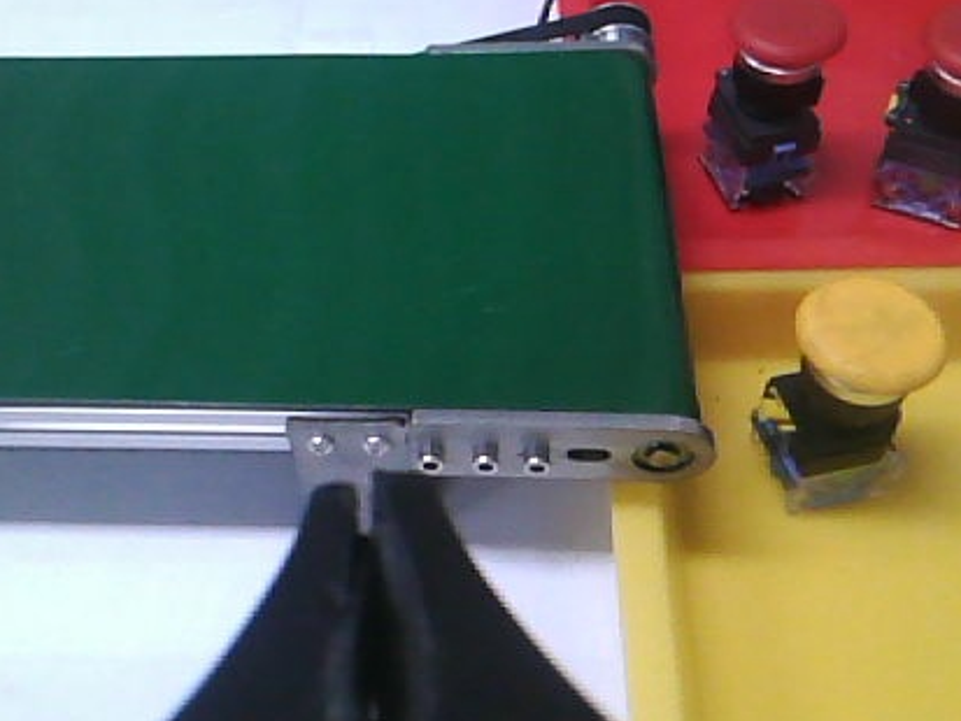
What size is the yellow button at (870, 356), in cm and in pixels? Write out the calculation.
Physical span ~ 3.6 cm
Endpoints: (870, 277), (870, 403)
Apparent span = 403 - 277 = 126 px
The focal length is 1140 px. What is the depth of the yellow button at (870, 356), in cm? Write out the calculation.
Distance from the camera = focal length * physical span / apparent span = 1140 * 3.6 / 126 = 32.6 cm
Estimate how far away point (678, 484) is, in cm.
36.4
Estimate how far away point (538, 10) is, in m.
0.527
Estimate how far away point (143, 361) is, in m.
0.328
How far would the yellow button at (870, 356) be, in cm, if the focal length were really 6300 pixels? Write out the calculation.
Distance from the camera = focal length * physical span / apparent span = 6300 * 3.6 / 126 = 180.0 cm
